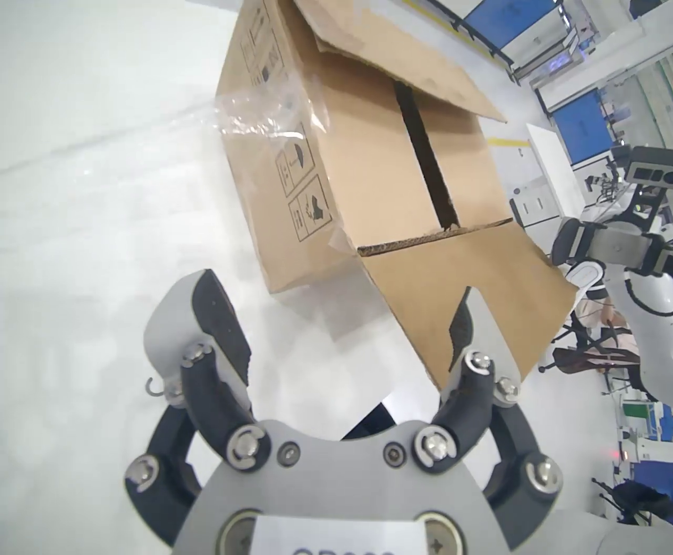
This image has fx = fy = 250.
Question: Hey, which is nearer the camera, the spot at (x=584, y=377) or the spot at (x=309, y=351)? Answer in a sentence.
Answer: In the depth comparison of the spot at (x=584, y=377) and the spot at (x=309, y=351), the closer one is the spot at (x=309, y=351).

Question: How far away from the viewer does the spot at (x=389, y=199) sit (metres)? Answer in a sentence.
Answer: Seen from the camera, the spot at (x=389, y=199) lies at a depth of 0.196 m.

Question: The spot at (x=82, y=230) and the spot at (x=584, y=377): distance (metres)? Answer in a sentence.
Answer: Going straight from the spot at (x=82, y=230) to the spot at (x=584, y=377) covers 4.310 m.

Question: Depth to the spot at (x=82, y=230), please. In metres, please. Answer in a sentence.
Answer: From where the picture was taken, the spot at (x=82, y=230) is about 0.204 m away.

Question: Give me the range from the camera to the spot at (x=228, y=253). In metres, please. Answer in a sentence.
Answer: In camera coordinates, the spot at (x=228, y=253) has a depth of 0.272 m.

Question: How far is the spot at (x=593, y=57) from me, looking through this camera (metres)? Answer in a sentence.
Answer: The spot at (x=593, y=57) lies at roughly 3.801 m from the camera.

